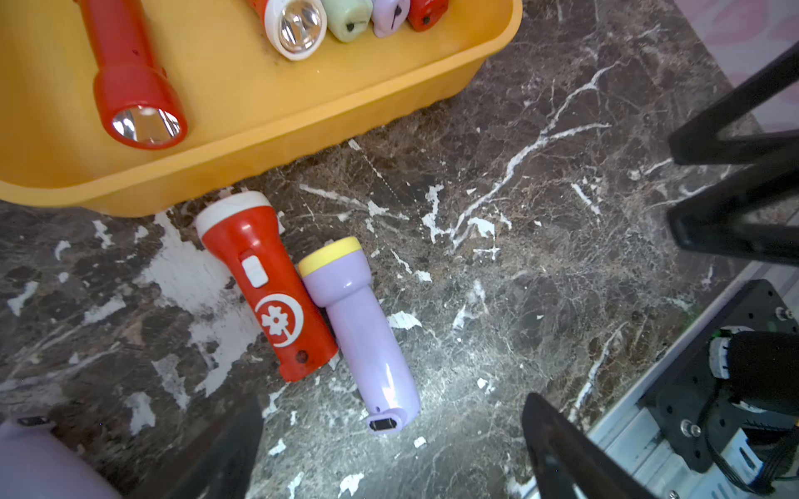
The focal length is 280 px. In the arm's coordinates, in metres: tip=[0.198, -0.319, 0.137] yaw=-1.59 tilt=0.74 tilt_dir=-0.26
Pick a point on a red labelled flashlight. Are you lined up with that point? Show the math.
Red labelled flashlight: pixel (237, 224)
Spot straight below the gripper: (363, 366)
Gap right in the image ≈ -0.081 m
Gap up in the image ≈ 0.080 m
Image right, in the arm's axes = (cos(yaw), sin(yaw)) = (cos(-1.59), sin(-1.59)) = (-0.019, -1.000)
Image up, in the arm's axes = (-sin(yaw), cos(yaw)) = (1.000, -0.019)
Move = gap right * image right + gap up * image up = -0.081 * (-0.019, -1.000) + 0.080 * (1.000, -0.019) = (0.082, 0.079) m
Target = tip + move = (0.198, -0.319) + (0.082, 0.079) = (0.280, -0.240) m
Length of the move = sqrt(0.082^2 + 0.079^2) = 0.114 m
Lined up (within 0.02 m)? 0.114 >= 0.02, so no
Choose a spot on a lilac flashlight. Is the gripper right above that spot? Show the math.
Lilac flashlight: pixel (334, 271)
Spot straight below the gripper: (363, 366)
Gap right in the image ≈ -0.021 m
Gap up in the image ≈ 0.055 m
Image right, in the arm's axes = (cos(yaw), sin(yaw)) = (cos(-1.59), sin(-1.59)) = (-0.019, -1.000)
Image up, in the arm's axes = (-sin(yaw), cos(yaw)) = (1.000, -0.019)
Move = gap right * image right + gap up * image up = -0.021 * (-0.019, -1.000) + 0.055 * (1.000, -0.019) = (0.055, 0.020) m
Target = tip + move = (0.198, -0.319) + (0.055, 0.020) = (0.253, -0.299) m
Length of the move = sqrt(0.055^2 + 0.020^2) = 0.059 m
Lined up (within 0.02 m)? 0.059 >= 0.02, so no
